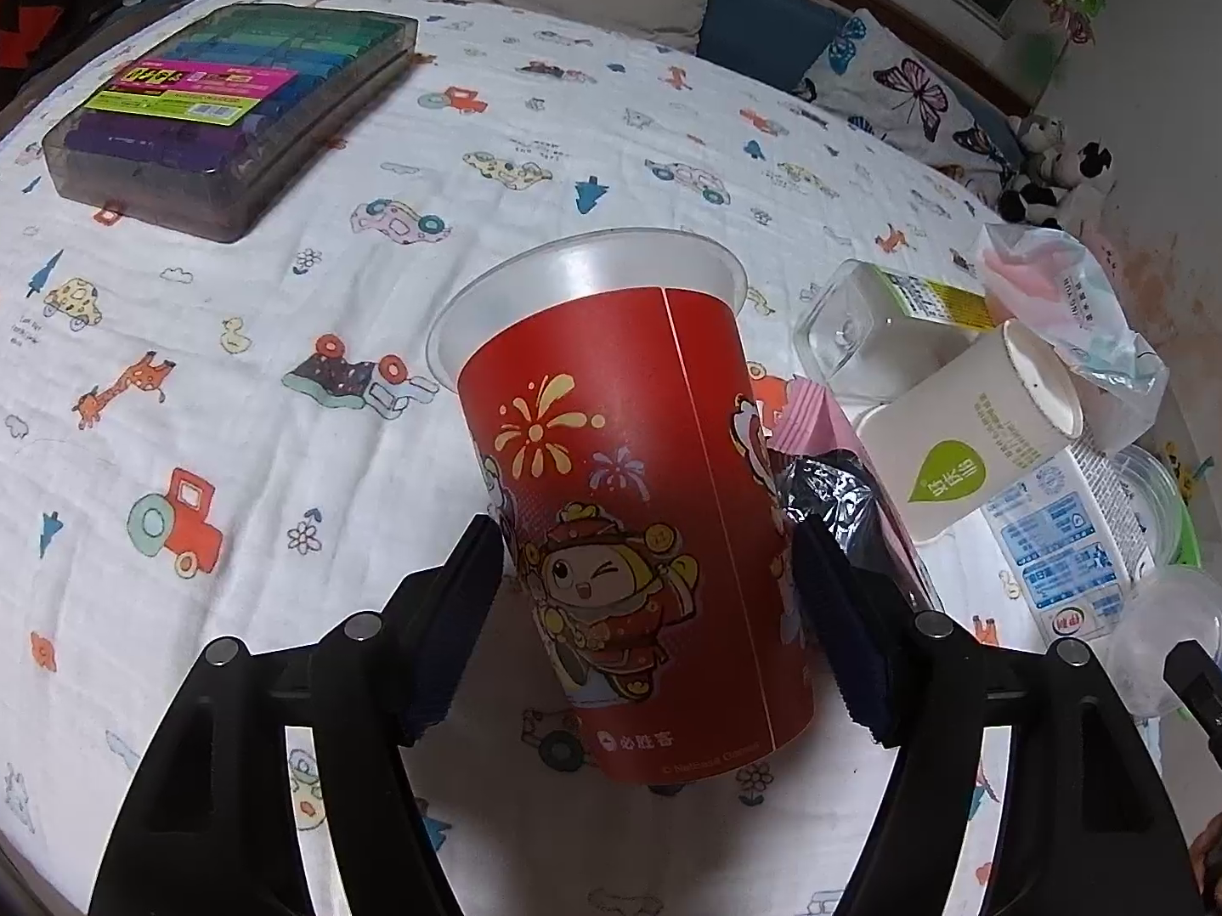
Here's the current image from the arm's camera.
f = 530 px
In the depth comparison of the cartoon-print bedsheet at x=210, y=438 and the red paper cup at x=592, y=358, the closer one is the red paper cup.
The breadth of the red paper cup at x=592, y=358 is about 56 mm.
The white cup at x=998, y=411 has a depth from the camera of 149 mm.
